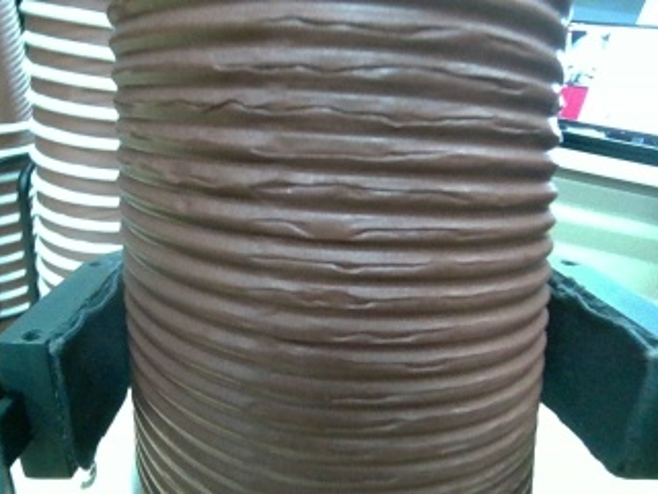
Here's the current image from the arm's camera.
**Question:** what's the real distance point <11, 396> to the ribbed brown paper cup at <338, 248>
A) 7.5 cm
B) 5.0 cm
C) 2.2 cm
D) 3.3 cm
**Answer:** B)

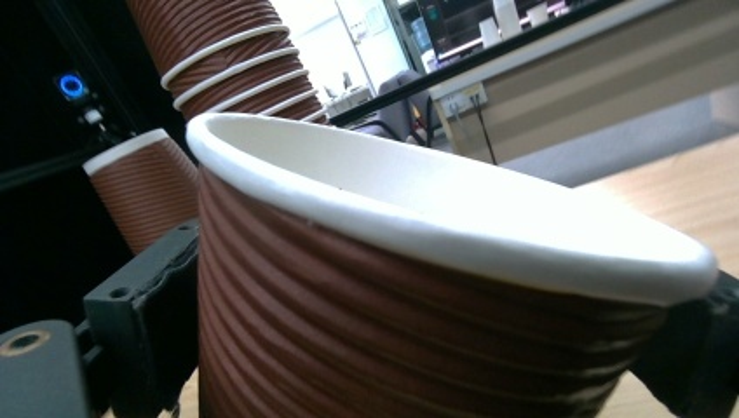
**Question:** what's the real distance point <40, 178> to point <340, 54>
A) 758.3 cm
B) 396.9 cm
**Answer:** B)

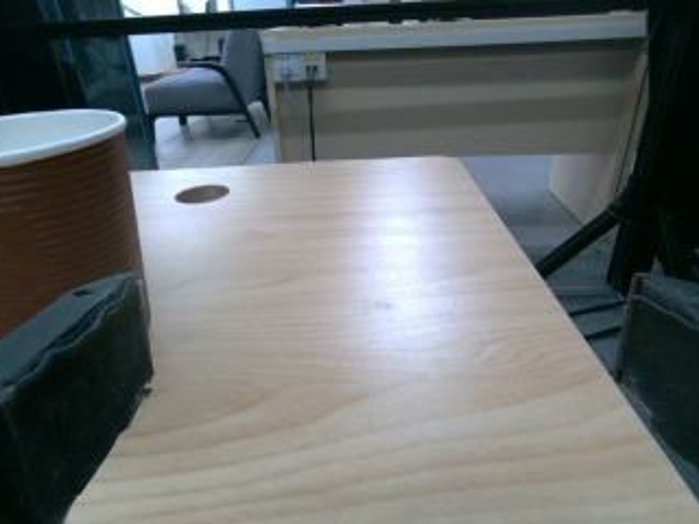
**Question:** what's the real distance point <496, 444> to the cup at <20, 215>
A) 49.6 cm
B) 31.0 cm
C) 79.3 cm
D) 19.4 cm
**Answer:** D)

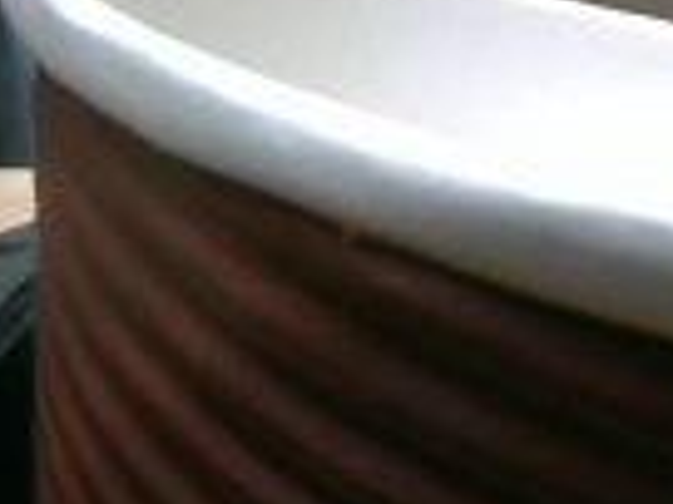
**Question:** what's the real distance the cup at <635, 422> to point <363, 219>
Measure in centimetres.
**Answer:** 1.5 cm.

